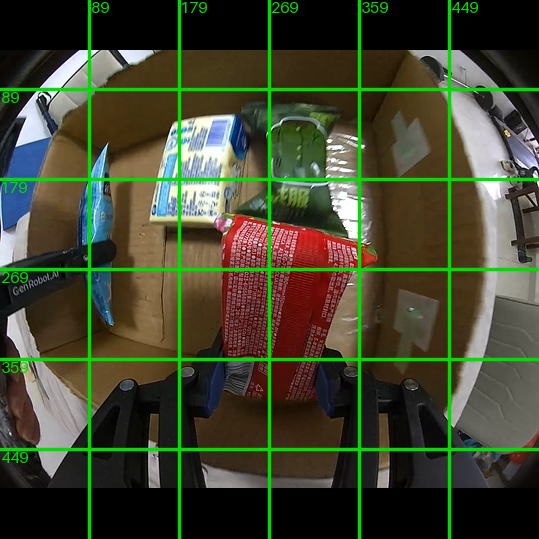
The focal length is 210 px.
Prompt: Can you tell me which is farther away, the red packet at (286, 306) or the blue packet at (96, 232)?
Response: The blue packet.

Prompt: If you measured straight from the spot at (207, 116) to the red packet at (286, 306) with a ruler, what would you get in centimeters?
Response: 18.7 centimetres.

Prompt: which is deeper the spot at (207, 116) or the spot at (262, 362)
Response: The spot at (207, 116).

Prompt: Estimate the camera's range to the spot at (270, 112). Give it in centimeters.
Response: 10.7 centimetres.

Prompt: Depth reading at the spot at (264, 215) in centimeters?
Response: 11.9 centimetres.

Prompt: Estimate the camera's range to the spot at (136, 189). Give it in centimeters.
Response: 17.1 centimetres.

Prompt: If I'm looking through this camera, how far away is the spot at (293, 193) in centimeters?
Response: 10.7 centimetres.

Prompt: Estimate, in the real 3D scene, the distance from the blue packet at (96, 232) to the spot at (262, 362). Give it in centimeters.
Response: 15.2 centimetres.

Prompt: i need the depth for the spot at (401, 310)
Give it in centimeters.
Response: 11.9 centimetres.

